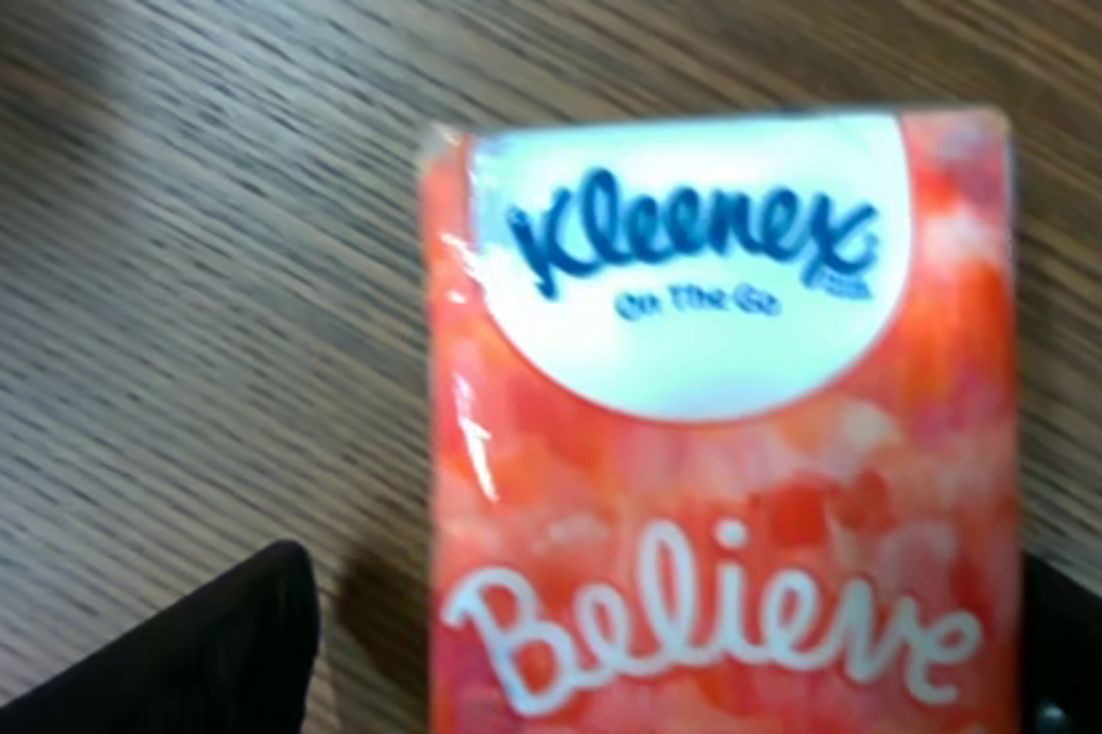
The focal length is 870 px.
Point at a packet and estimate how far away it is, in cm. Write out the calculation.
Pixel: (728, 554)
Opposite edges: (434, 440), (1012, 428)
Span in pixels = √((1012 − 434)² + (440 − 428)²) = 578 px
True span ≈ 5.0 cm
Depth = focal length × true span ÷ span in pixels = 870 × 5.0 ÷ 578 = 7.5 cm
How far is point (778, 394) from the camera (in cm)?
7.4
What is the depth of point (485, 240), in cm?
7.6
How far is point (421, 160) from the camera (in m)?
0.102
